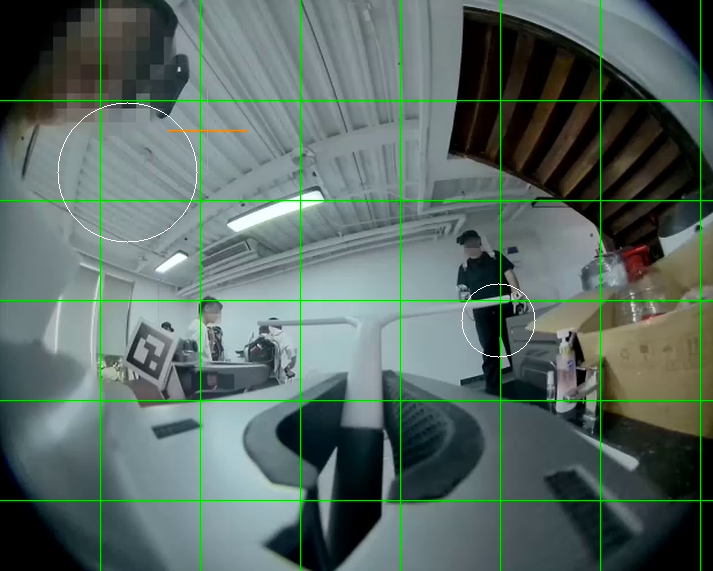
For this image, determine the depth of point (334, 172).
approximately 1.71 m
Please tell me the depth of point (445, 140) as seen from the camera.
approximately 1.15 m
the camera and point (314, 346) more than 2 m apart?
yes
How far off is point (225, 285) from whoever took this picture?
approximately 3.22 m
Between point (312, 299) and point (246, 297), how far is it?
approximately 1.48 m
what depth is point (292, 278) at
approximately 2.96 m
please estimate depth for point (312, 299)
approximately 2.78 m
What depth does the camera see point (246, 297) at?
approximately 3.11 m
